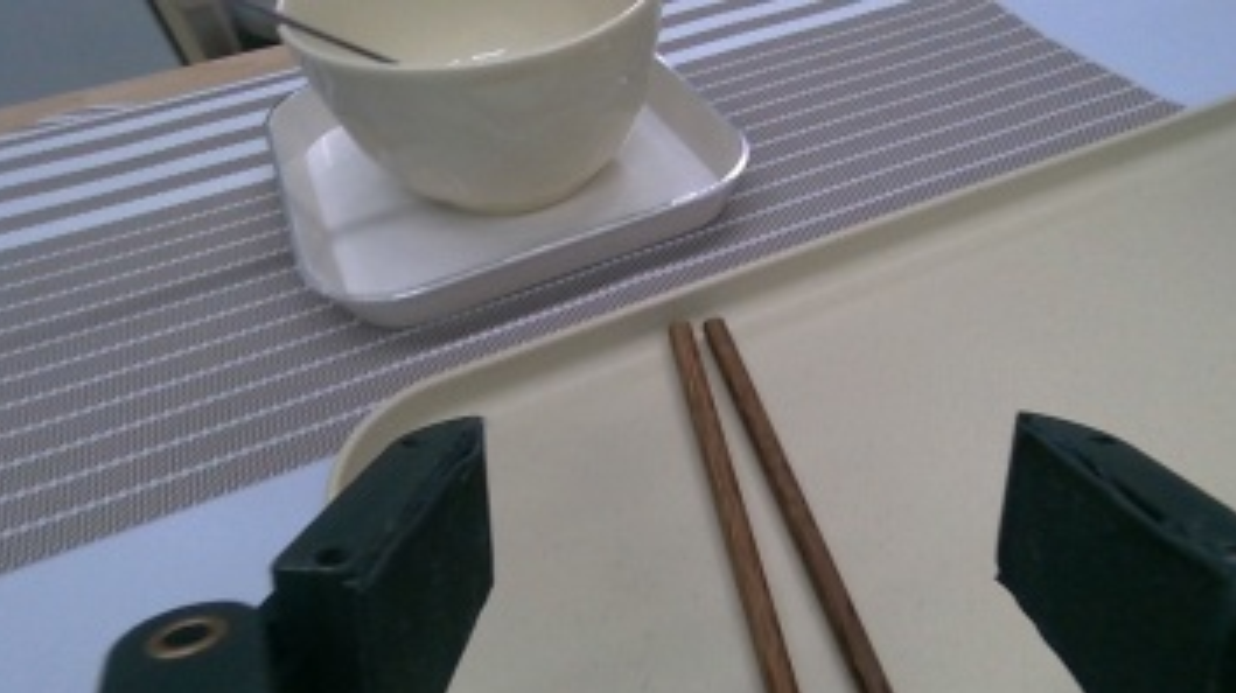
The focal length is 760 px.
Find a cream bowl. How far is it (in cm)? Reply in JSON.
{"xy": [495, 113], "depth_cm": 21.4}
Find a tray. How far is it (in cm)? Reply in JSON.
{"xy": [1157, 292], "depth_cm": 23.0}
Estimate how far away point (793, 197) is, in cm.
27.1
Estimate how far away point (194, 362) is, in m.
0.232
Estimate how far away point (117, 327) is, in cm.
24.5
